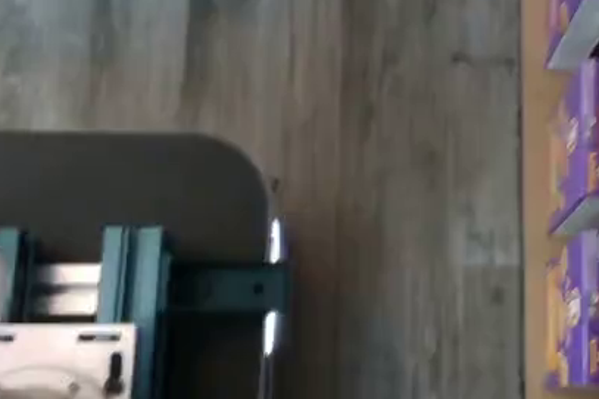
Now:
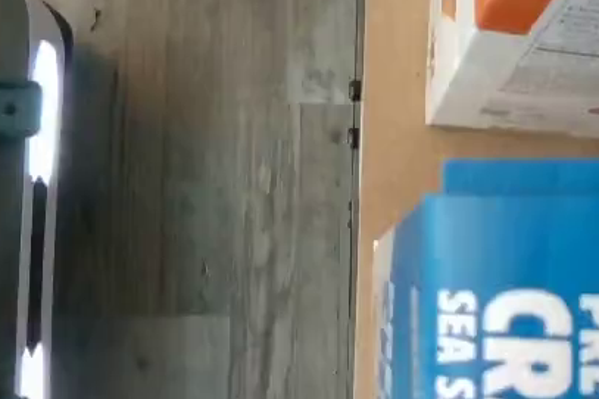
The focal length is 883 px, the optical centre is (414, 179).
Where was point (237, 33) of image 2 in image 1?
[403, 198]
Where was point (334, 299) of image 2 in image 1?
out of view
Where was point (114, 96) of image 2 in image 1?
[288, 260]
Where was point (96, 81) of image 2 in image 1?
hidden
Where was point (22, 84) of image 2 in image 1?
[265, 265]
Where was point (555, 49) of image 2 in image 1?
out of view
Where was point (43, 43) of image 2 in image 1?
[274, 224]
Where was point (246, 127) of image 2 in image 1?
[412, 289]
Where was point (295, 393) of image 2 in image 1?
out of view
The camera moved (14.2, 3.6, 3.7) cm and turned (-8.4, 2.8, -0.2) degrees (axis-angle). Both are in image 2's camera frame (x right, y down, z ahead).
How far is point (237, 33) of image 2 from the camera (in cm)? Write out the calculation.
In image 1: (403, 198)
Lens distortion: small
Corrected for the turn = (403, 198) rotated by (8.4, -2.8, 0.2) degrees = (360, 68)
Parallax in x = 360 − 237 = 123 px
Pixels from centre = 360 − 414 = -54 px
Depth = (focal length × move right − pixels from centre × move ahead) ÷ parallax = (883 × 14.2 − (-54) × 3.7) ÷ 123 = (12538.6 − (-199.8)) ÷ 123 = 12738.4 ÷ 123 = 103.6 cm
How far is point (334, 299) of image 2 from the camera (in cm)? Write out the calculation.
In image 1: out of view, so can't triangulate
Depth by eye ≈ 102.0 cm
